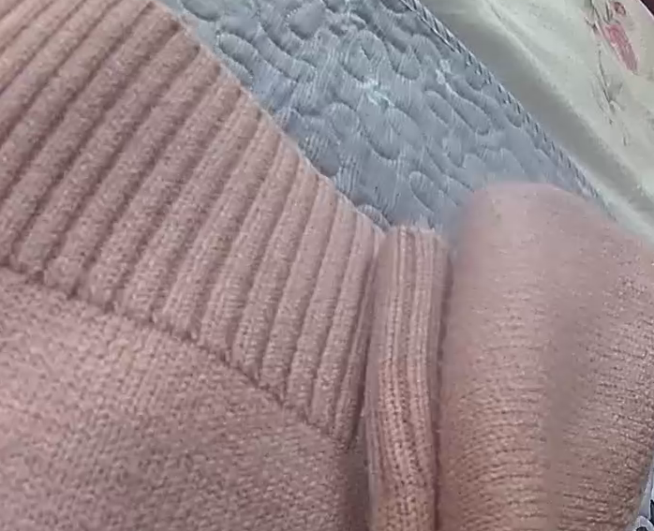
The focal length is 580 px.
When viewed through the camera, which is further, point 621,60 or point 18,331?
point 621,60

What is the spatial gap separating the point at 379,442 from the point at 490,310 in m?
0.046

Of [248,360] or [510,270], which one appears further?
[510,270]

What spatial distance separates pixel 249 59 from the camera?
0.213 m

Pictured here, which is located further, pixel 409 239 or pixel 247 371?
pixel 409 239

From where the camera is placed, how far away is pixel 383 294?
155 millimetres

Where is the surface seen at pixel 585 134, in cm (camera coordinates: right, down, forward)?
(18.1, -10.5, 38.8)

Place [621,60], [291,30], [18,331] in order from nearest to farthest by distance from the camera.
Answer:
1. [18,331]
2. [291,30]
3. [621,60]

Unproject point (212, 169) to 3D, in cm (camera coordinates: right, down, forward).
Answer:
(-2.8, -2.4, 13.8)

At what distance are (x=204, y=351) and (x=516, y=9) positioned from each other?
15.37 inches

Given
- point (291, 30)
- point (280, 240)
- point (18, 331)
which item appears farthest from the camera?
point (291, 30)

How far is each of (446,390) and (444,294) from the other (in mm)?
34

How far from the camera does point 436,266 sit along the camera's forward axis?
162 millimetres

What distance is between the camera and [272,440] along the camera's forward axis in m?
0.124

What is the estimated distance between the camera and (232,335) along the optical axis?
0.125 meters

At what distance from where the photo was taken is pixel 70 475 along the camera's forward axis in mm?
89

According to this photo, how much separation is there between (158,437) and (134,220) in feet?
0.154

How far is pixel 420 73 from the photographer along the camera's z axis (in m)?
0.289

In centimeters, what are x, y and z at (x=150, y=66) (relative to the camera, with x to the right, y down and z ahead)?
(-4.4, -5.1, 13.2)

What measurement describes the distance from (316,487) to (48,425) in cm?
6.3

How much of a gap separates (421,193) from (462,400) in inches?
5.58

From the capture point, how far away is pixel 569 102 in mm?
383

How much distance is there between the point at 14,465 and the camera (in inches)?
3.37
